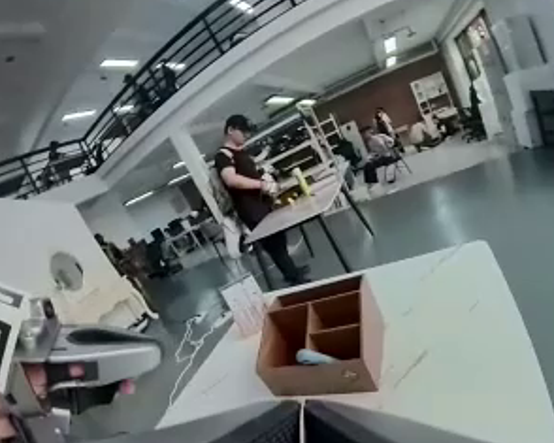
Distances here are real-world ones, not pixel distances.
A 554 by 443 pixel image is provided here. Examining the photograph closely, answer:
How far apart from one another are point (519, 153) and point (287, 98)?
419.3 centimetres

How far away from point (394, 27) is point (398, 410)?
5.656 metres

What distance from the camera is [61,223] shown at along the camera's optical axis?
3.599m

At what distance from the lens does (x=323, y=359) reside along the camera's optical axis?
388mm

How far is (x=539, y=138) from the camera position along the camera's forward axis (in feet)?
8.746

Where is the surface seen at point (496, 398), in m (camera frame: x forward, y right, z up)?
(0.246, 0.268, -0.211)

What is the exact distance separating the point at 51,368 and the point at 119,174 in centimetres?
607.6

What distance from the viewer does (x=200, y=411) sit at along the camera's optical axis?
0.506 meters

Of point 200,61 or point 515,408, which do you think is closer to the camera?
point 515,408

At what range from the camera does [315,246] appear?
3397 mm

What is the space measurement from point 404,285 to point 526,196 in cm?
248.0

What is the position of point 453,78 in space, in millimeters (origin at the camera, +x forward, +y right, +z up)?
(4806, 3341, 2933)

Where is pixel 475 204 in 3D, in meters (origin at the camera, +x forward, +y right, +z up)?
(2.439, 1.941, 0.223)

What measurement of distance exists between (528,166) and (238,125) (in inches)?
124.54

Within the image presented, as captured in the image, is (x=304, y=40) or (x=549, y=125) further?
(x=304, y=40)

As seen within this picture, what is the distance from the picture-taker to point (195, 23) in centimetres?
409.6

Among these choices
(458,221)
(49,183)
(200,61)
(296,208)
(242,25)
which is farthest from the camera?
(49,183)

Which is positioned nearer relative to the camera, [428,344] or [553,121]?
[428,344]

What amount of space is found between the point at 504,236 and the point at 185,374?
2.735 meters

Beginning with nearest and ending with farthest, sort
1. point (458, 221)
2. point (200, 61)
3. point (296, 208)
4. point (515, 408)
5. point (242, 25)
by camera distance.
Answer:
point (515, 408) < point (296, 208) < point (458, 221) < point (242, 25) < point (200, 61)

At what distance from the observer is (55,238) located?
11.395ft

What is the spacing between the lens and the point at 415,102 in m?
5.206

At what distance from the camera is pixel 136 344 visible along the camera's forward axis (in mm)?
250
